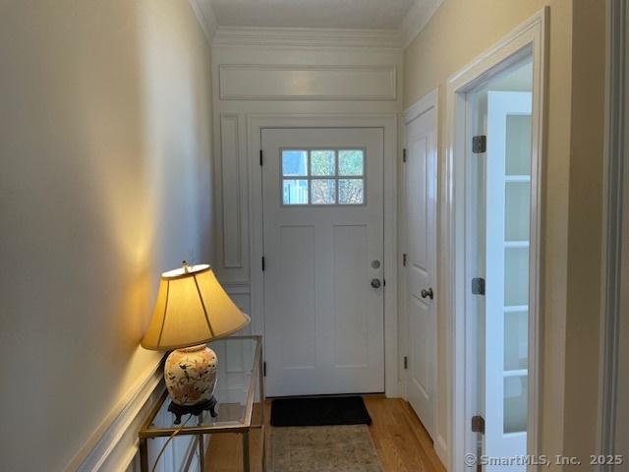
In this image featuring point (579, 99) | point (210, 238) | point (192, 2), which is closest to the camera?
point (579, 99)

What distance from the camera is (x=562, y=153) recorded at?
1.13 meters

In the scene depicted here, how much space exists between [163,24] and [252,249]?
1495 millimetres

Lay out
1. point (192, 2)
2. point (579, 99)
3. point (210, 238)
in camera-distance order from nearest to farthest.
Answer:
point (579, 99), point (192, 2), point (210, 238)

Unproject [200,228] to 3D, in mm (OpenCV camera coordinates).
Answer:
(-654, -42, 2217)

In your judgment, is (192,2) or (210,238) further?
(210,238)

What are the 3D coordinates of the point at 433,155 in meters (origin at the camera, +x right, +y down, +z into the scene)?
(0.66, -0.44, 2.15)

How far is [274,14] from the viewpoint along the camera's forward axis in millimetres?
2371

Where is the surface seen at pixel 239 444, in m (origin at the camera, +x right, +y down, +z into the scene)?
(-0.26, 0.72, 1.34)

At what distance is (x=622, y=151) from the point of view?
3.11 ft

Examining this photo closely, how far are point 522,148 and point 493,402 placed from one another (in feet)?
4.15

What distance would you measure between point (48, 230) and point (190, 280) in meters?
0.45

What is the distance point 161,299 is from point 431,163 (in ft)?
5.35

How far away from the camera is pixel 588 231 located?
1.05m

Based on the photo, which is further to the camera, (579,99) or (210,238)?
(210,238)

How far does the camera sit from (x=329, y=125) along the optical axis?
270cm

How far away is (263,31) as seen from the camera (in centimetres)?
257

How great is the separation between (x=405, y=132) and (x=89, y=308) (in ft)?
7.48

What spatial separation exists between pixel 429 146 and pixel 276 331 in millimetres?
1617

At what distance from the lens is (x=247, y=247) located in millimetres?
2709

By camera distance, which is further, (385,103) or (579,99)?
(385,103)

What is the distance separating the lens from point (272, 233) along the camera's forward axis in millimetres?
2734

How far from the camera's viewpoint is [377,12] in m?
2.37
